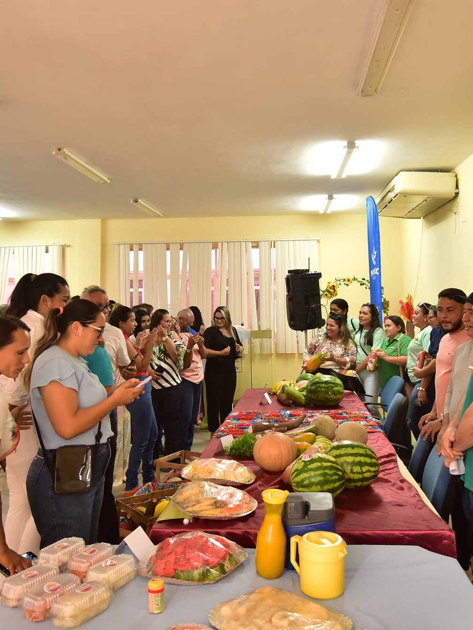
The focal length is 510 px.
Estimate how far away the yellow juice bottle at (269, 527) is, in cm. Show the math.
Opposite edges: (272, 488), (269, 578)
Real span ≈ 27.3 cm
Apparent span = √((272 − 269)² + (578 − 488)²) = 90 px
Distance = focal length × real span / apparent span = 510 × 27.3 / 90 = 154.7 cm
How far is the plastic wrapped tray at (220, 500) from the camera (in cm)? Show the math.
Opposite edges: (172, 496), (256, 507)
Real span ≈ 33.4 cm
Apparent span = √((256 − 172)² + (507 − 496)²) = 85 px
Distance = focal length × real span / apparent span = 510 × 33.4 / 85 = 200.4 cm
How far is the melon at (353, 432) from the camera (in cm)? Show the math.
Opposite edges: (335, 430), (367, 434)
Real span ≈ 18.1 cm
Apparent span = √((367 − 335)² + (434 − 430)²) = 32 px
Distance = focal length × real span / apparent span = 510 × 18.1 / 32 = 288.5 cm
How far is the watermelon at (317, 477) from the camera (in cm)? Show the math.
Opposite edges: (290, 474), (345, 474)
Real span ≈ 23.2 cm
Apparent span = 345 − 290 = 55 px
Distance = focal length × real span / apparent span = 510 × 23.2 / 55 = 215.1 cm
